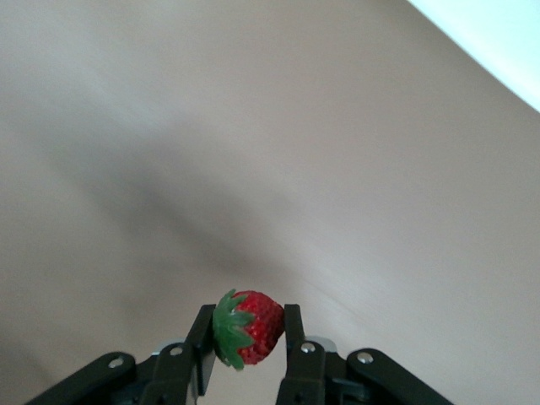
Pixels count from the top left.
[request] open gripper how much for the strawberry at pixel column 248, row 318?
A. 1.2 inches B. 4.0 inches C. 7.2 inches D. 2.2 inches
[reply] A
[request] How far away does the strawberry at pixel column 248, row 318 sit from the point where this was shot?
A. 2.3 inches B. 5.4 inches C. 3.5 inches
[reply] B
